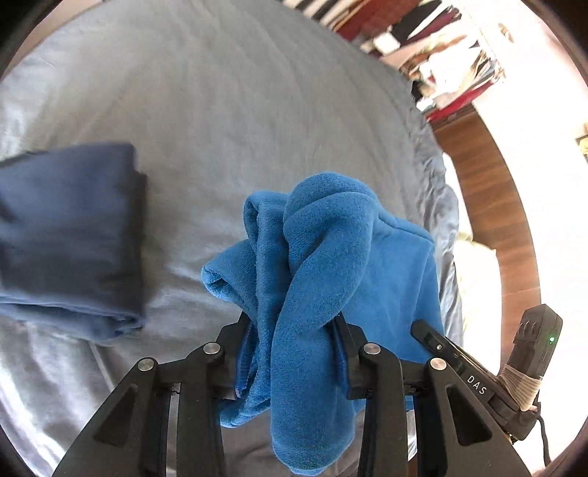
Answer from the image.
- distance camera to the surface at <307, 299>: 86mm.
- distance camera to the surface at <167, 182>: 248mm.
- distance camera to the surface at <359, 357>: 73mm.
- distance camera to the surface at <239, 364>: 72mm.
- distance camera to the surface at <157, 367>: 62mm.
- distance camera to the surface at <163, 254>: 233mm.
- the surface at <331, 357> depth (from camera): 86mm.
